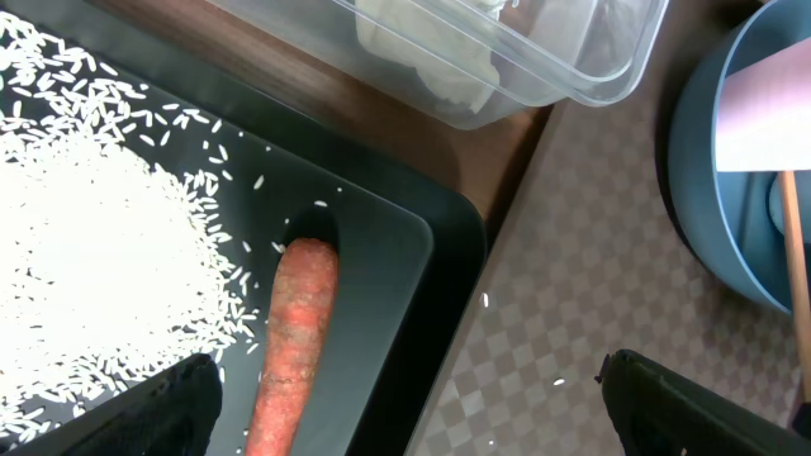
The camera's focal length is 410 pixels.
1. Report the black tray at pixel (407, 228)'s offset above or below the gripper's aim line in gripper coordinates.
The up/down offset of the black tray at pixel (407, 228) from the tool axis, in the gripper's frame, is 2.2 centimetres down.
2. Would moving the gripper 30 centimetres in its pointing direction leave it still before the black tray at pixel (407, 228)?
nope
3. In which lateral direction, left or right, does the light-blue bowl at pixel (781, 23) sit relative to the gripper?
To bring the tool in line with the light-blue bowl at pixel (781, 23), nudge it right.
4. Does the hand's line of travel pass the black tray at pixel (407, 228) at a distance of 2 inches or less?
yep
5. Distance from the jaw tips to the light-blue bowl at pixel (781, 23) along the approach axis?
In the gripper's forward direction, the gap from the tips to the light-blue bowl at pixel (781, 23) measures 22.6 centimetres.
